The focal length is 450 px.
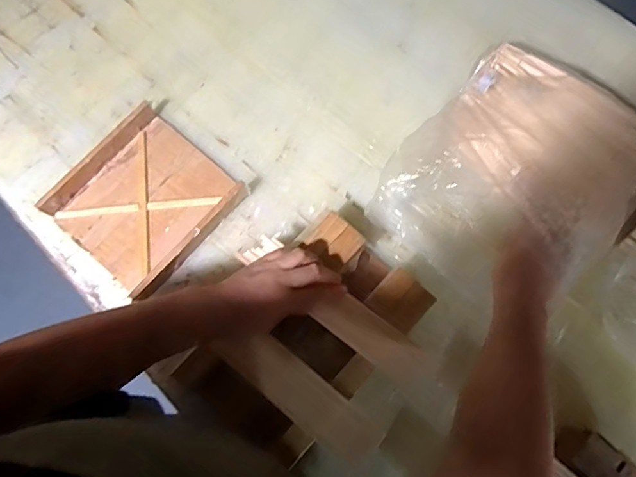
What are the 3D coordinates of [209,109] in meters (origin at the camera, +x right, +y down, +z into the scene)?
(-0.164, -0.195, 0.682)

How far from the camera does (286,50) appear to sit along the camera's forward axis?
69.4 centimetres

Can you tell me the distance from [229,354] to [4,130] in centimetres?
51.7

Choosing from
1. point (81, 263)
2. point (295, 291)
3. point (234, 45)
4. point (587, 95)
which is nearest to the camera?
point (295, 291)

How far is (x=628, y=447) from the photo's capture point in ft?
1.77

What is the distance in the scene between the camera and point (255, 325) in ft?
1.59

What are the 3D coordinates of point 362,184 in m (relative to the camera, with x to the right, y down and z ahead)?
(0.062, -0.077, 0.630)

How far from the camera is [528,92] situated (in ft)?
1.86

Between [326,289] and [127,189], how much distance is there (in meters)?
0.33

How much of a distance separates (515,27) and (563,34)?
2.77 inches

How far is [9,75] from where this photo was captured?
70.5cm

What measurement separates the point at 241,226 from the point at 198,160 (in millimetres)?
117

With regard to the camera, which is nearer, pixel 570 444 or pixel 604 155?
pixel 570 444

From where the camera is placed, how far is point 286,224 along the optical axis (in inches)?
24.63

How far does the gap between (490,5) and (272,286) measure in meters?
0.58

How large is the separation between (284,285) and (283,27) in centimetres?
44.5

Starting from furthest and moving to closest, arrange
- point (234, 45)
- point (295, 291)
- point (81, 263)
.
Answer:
point (234, 45) → point (81, 263) → point (295, 291)

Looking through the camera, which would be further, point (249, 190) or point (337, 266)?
point (249, 190)

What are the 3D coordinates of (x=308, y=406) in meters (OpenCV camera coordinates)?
(-0.010, 0.182, 0.496)

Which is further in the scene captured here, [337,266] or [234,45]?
[234,45]

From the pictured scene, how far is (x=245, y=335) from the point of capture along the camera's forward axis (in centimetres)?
48.4

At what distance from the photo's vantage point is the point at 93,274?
0.61 meters

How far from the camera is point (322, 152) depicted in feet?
2.12
